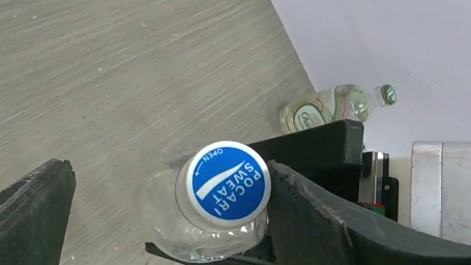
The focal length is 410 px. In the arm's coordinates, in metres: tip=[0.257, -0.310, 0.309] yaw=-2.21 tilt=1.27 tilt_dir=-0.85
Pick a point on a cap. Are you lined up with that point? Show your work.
Cap: pixel (228, 177)
Spot straight below the gripper: (167, 172)
Error right in the picture ≈ 0.011 m
Error up in the picture ≈ -0.004 m
Picture right, in the arm's axes = (cos(yaw), sin(yaw)) = (cos(-2.21), sin(-2.21)) = (-0.597, -0.803)
Picture up, in the arm's axes = (-sin(yaw), cos(yaw)) = (0.803, -0.597)
Move = error right × picture right + error up × picture up = 0.011 × (-0.597, -0.803) + (-0.004) × (0.803, -0.597) = (-0.010, -0.006) m
Target = tip + move = (0.257, -0.310) + (-0.010, -0.006) = (0.247, -0.316) m
Length of the move = √((-0.010)² + (-0.006)²) = 0.012 m
Lined up (within 0.02 m)? 0.012 < 0.02, so yes
